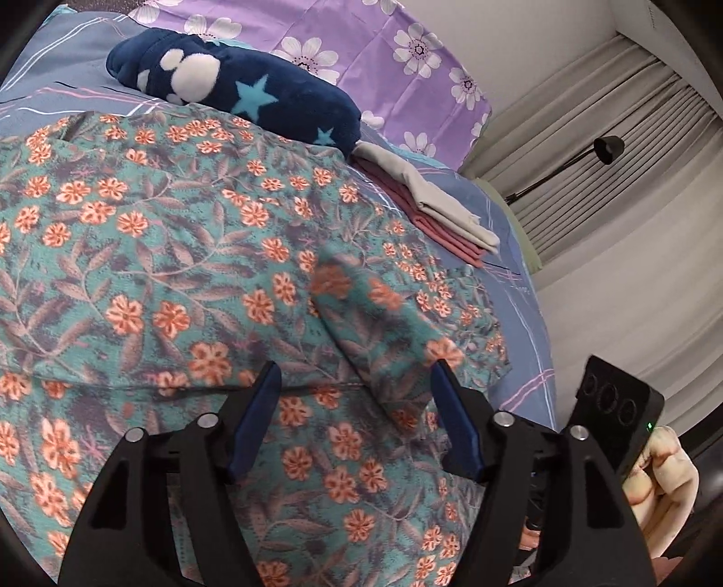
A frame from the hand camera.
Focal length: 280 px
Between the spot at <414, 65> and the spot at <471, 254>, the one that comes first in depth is the spot at <471, 254>.
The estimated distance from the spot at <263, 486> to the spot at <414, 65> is 1193 mm.
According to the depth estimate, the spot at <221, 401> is 99 mm from the camera.
